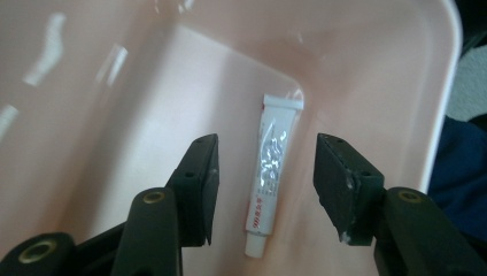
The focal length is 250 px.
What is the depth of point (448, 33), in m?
0.109
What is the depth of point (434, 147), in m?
0.100
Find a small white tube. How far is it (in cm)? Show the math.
Position in the image: (272, 173)
Endpoints: (261, 256), (283, 97)
Size in the image = √((283 - 261)² + (256 - 97)²) = 161 px
Real size ≈ 13.2 cm
Depth = focal length · real size / size in the image = 250 · 13.2 / 161 = 20.5 cm
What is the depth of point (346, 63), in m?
0.166
